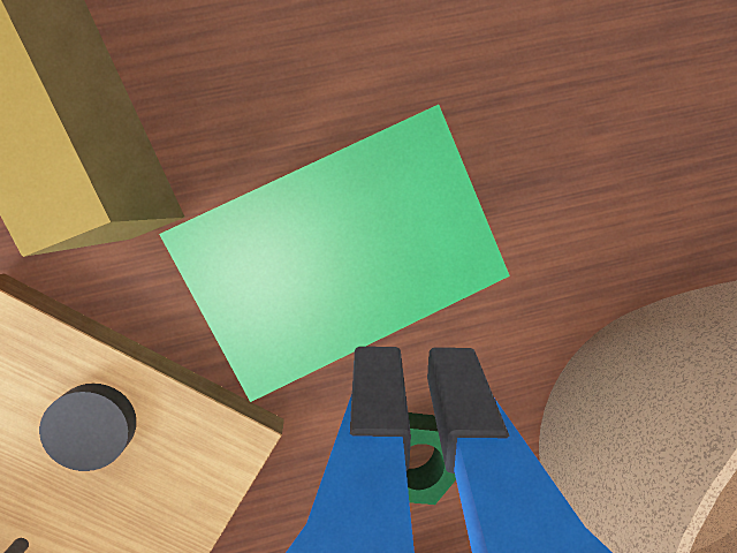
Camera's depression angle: 80 deg
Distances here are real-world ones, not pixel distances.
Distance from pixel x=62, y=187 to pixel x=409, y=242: 10.4 centimeters
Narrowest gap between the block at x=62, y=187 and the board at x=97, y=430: 4.3 centimeters
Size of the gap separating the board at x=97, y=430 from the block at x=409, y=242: 3.8 centimeters
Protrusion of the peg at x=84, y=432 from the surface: 1.0 centimeters
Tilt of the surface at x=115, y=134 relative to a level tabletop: 90 deg
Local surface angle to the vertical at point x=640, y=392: 9 deg
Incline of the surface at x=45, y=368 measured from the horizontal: 0 deg
